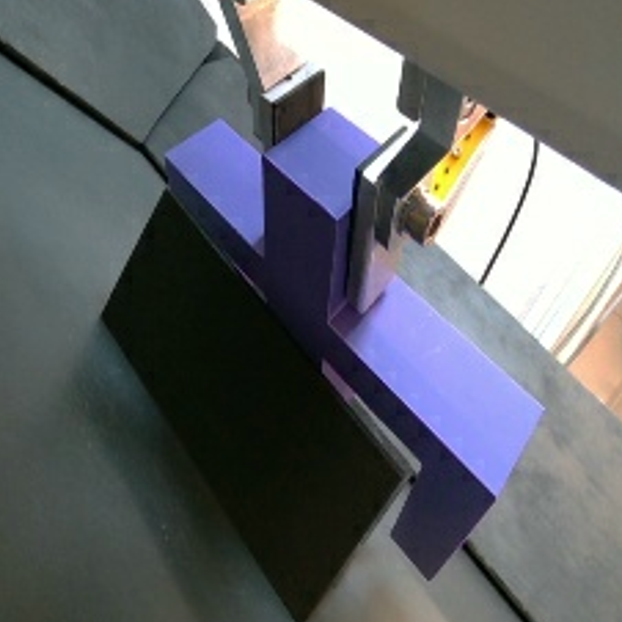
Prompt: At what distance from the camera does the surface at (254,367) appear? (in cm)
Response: 14.6

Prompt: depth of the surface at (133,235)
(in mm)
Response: 276

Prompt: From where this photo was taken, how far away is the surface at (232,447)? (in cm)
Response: 14.6

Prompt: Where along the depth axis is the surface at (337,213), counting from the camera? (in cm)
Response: 11.8

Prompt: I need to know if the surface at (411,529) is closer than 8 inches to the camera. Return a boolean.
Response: True

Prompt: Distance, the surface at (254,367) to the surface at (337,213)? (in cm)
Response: 5.2

